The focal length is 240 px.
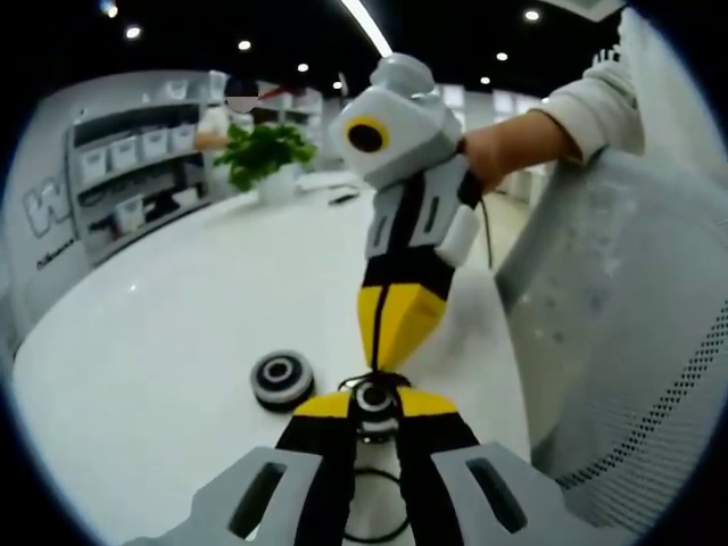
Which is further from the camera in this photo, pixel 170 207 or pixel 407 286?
pixel 170 207

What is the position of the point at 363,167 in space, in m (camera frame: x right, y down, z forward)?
(-0.004, -0.078, 0.155)

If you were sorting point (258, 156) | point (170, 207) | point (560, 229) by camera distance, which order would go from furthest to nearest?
point (170, 207), point (258, 156), point (560, 229)

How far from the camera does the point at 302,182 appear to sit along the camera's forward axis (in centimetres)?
116.9

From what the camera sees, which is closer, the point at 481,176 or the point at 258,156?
the point at 481,176

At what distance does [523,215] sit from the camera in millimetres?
3057

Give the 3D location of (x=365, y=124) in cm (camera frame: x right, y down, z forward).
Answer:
(-0.2, -9.2, 12.2)

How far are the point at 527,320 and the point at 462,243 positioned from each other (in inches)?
6.07

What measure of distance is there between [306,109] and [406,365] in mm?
4538

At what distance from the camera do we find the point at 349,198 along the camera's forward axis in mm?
669

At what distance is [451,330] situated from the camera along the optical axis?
191mm

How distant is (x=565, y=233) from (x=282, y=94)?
12.485 ft

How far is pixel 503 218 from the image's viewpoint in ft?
9.31

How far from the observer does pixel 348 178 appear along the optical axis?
1.21 meters

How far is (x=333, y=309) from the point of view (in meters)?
0.23

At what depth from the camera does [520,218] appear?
9.437 ft

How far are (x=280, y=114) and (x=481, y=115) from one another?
3776 millimetres
